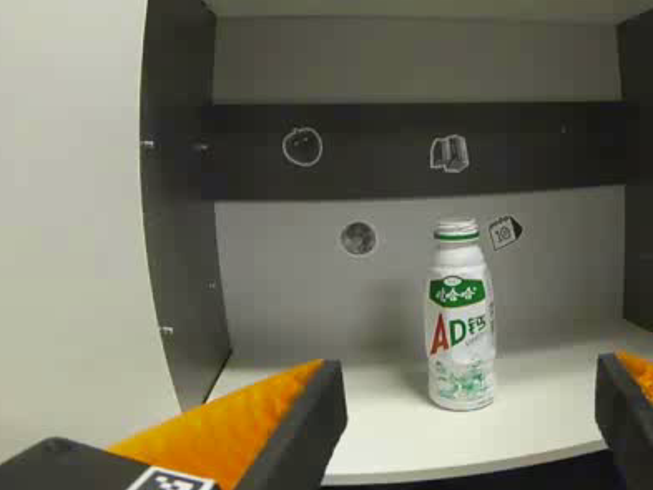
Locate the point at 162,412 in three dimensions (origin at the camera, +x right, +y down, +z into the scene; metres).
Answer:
(-0.127, 0.146, 0.370)

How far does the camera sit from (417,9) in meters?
0.533

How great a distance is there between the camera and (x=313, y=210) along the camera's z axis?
0.626 m

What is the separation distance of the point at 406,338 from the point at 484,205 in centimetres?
21.2

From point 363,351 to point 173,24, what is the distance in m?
0.469

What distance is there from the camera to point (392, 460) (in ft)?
1.364

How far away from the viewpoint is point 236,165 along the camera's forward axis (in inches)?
24.52

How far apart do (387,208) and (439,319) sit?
203 mm

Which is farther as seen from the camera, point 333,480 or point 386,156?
point 386,156

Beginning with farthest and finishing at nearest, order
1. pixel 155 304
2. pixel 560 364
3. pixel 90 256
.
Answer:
1. pixel 560 364
2. pixel 155 304
3. pixel 90 256

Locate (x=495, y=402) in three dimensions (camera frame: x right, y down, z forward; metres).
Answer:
(0.154, 0.185, 0.492)

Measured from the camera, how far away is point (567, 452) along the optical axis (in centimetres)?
39.3

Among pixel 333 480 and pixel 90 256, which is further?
pixel 333 480

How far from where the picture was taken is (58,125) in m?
0.242

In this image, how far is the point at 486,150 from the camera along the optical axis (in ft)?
1.945

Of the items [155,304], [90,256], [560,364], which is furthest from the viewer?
[560,364]

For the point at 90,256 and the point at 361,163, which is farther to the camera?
the point at 361,163

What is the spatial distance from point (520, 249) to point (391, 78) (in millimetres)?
284

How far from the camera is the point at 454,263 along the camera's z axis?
17.46 inches

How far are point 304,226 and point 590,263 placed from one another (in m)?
0.362

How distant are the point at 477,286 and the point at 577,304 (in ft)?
0.911

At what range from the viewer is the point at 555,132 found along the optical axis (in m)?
0.582

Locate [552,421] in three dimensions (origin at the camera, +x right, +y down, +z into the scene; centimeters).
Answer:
(19.0, 19.6, 43.9)
